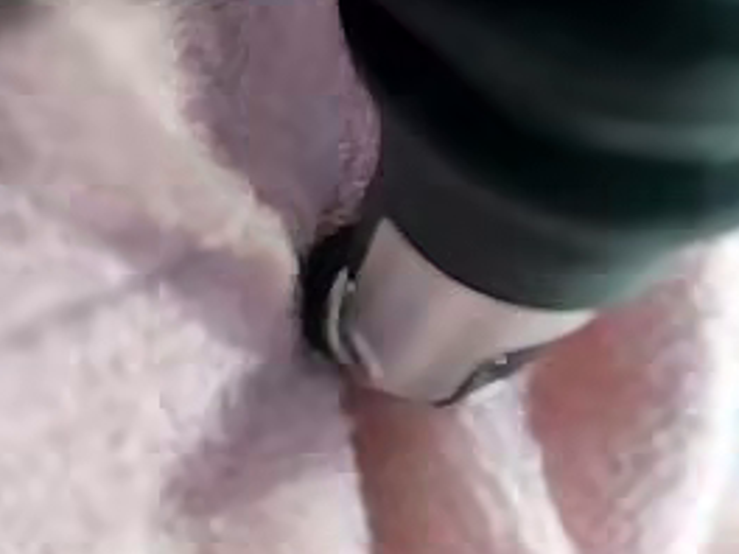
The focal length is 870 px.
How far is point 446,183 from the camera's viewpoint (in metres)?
0.08

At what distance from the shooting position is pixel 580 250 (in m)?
0.08

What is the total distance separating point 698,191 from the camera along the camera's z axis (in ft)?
0.23

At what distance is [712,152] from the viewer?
6.9cm

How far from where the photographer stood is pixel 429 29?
0.07m

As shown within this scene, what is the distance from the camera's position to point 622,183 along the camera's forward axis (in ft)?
0.23

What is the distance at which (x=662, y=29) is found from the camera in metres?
0.06
